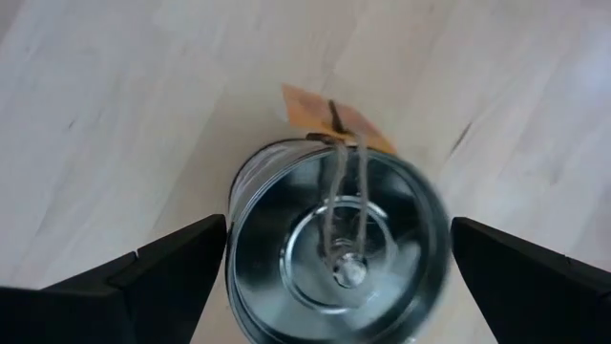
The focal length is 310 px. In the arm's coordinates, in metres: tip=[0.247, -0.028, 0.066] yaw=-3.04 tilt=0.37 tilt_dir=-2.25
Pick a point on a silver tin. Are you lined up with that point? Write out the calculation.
Silver tin: at (333, 249)
Spot straight below the gripper: (336, 229)
Offset right in the picture ≈ -0.003 m
Offset up in the picture ≈ -0.006 m
Picture right, in the arm's axes = (cos(yaw), sin(yaw)) = (cos(-3.04), sin(-3.04)) = (-0.995, -0.101)
Picture up, in the arm's axes = (-sin(yaw), cos(yaw)) = (0.101, -0.995)
Move = offset right × picture right + offset up × picture up = -0.003 × (-0.995, -0.101) + (-0.006) × (0.101, -0.995) = (0.002, 0.006) m
Goal = tip + move = (0.247, -0.028) + (0.002, 0.006) = (0.249, -0.022) m
Distance to move = √(0.002² + 0.006²) = 0.006 m
Lined up (within 0.02 m)? 0.006 < 0.02, so yes
